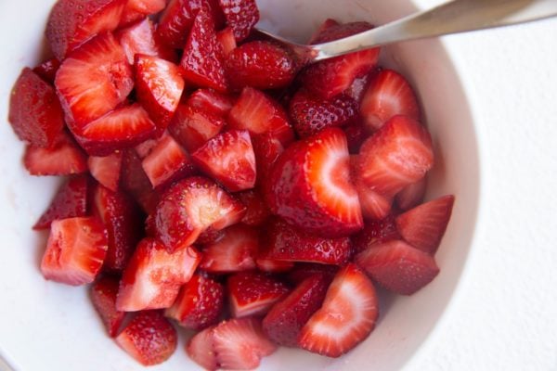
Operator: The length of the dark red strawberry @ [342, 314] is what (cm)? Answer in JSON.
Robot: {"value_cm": 2.9}
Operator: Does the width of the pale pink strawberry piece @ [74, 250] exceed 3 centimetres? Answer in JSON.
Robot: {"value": false}
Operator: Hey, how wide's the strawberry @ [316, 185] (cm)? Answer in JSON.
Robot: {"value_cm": 2.7}
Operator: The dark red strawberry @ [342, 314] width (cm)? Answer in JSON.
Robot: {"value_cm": 1.8}
